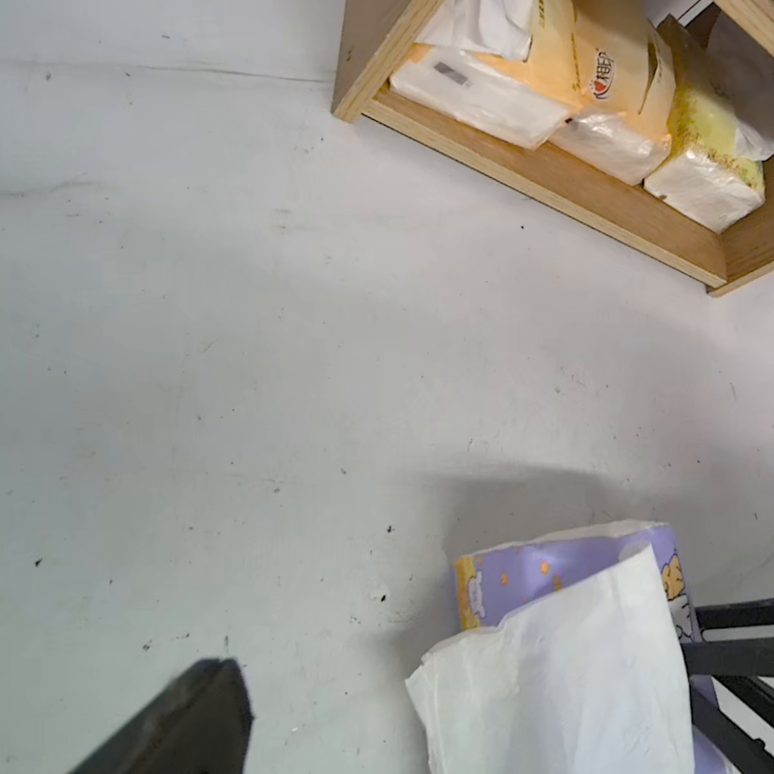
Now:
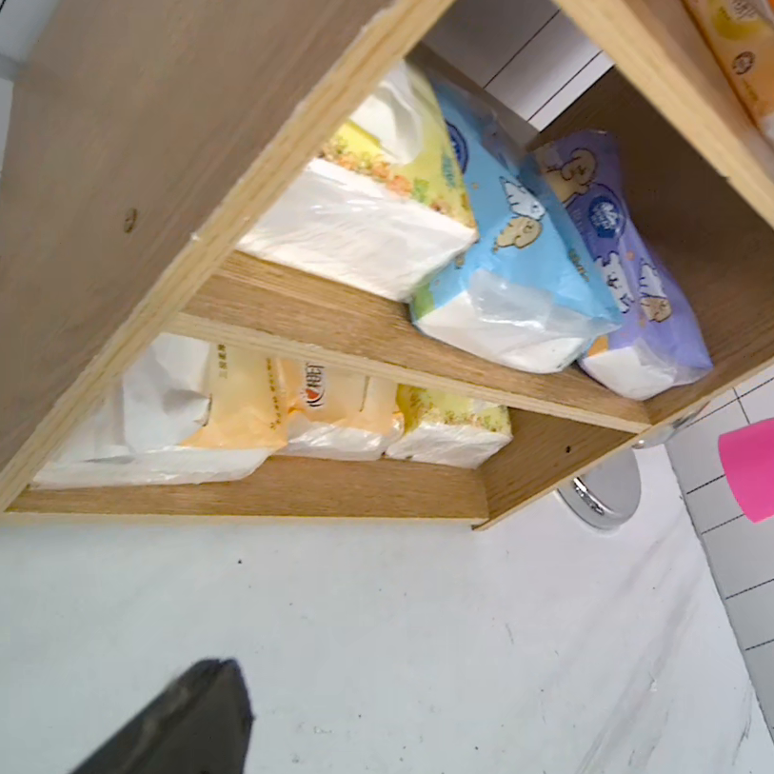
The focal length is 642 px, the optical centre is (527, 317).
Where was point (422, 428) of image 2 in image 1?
[686, 157]
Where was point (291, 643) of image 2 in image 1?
[556, 304]
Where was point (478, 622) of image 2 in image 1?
[706, 368]
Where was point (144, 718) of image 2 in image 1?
on the gripper
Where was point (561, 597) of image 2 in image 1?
out of view
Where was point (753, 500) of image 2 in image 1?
out of view
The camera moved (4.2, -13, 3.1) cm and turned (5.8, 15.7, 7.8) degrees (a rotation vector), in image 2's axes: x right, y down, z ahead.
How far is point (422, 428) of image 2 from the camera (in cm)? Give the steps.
Match in image 1: (686, 157)
Lens distortion: small, but non-square pixels can throw off triangulation
Estimated depth ≈ 42.1 cm
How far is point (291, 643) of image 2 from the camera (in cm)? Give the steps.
Match in image 1: (556, 304)
Lens distortion: small, but non-square pixels can throw off triangulation
Estimated depth ≈ 34.8 cm
